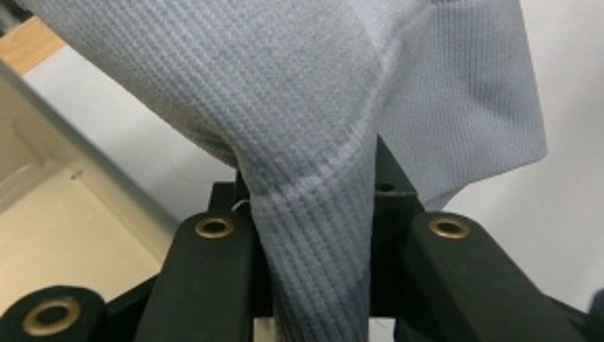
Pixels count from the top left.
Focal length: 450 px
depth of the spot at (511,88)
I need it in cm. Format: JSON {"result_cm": 15.1}
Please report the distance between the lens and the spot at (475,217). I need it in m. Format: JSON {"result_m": 0.241}
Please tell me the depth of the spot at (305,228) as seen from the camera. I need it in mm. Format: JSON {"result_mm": 74}
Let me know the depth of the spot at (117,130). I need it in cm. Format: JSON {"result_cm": 30.0}
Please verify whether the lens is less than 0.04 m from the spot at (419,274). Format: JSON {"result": false}
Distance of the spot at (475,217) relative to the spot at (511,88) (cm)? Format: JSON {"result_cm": 10.6}
